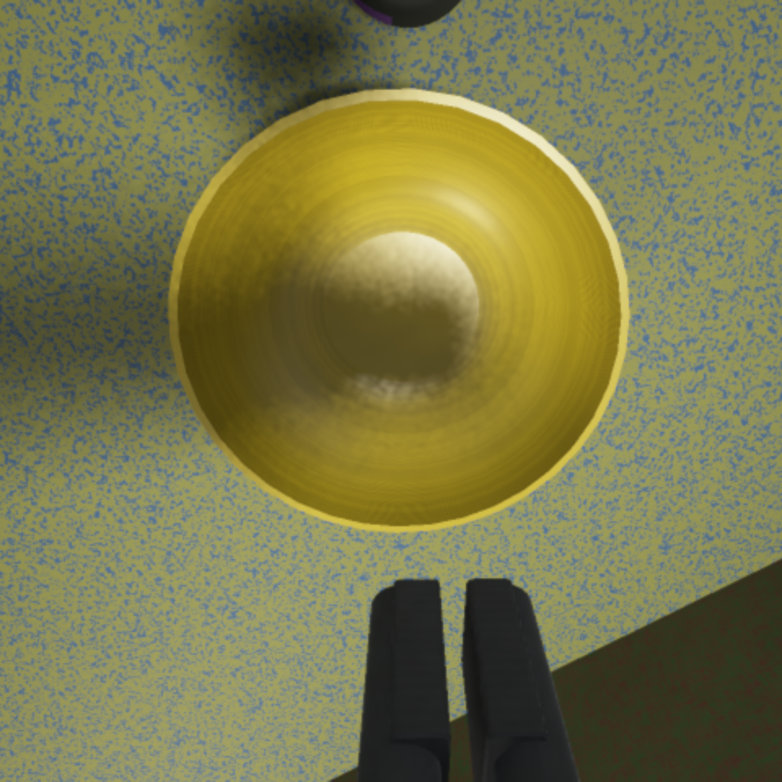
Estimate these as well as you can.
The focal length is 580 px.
[request] Relative to the gripper, how far over to the left or right is the point at (139, 615)? No need to be exact.
[reply] I'd say 16 cm left.
[request] Need the left-right offset of the point at (101, 398) wrt the fingertips. No need to be exact.
[reply] About 15 cm left, I think.
[request] The bowl at (398, 310) is on the left or the right of the end effector?
[reply] Left!
[request] vertical distance from gripper axis to the bowl at (398, 310) (gripper frame)? No need to be exact.
[reply] 3 cm up in the wrist view.
[request] Determine the axial distance between the fingertips and the bowl at (398, 310). No need to be exact.
[reply] It's 15 cm.
